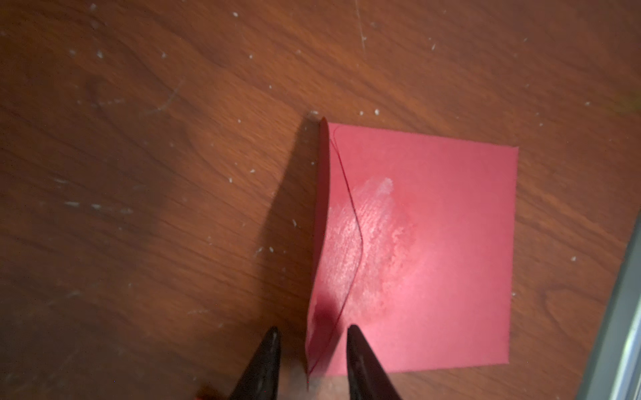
L/R of the red envelope @ [415, 227] w.r.t. gripper: right
fingers to the red envelope @ [415, 227] forward along the gripper's axis: 3 cm
tool-frame up/down offset to the red envelope @ [415, 227]: 3 cm up
